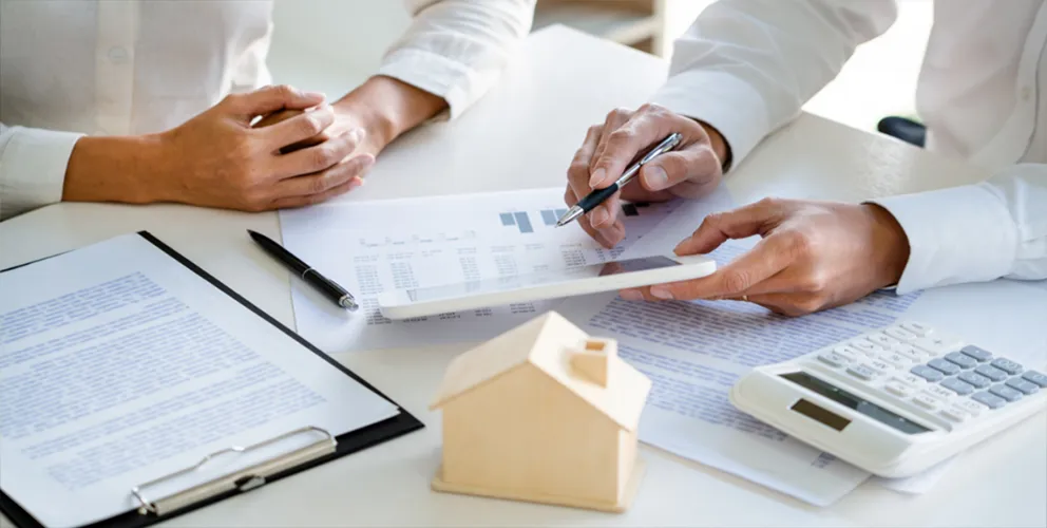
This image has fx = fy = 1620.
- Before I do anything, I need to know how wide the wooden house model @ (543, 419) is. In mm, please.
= 112
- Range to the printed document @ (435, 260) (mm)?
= 1121
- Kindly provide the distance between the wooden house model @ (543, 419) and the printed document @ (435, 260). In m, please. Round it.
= 0.28
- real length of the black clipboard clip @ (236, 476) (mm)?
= 114
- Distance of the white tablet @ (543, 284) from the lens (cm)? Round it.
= 100
